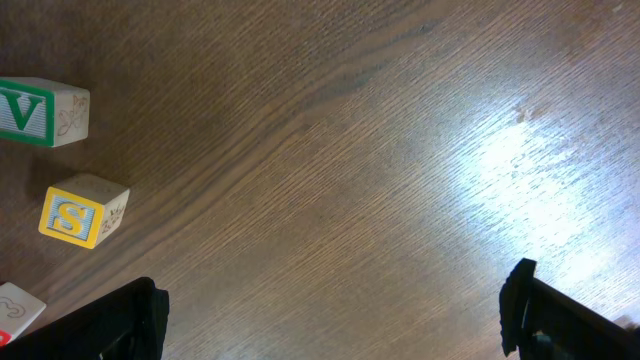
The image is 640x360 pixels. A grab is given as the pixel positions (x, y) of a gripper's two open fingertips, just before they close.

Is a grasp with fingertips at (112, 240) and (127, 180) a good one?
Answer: Yes

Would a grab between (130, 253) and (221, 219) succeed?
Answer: No

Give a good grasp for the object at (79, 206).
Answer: [[61, 176], [134, 219]]

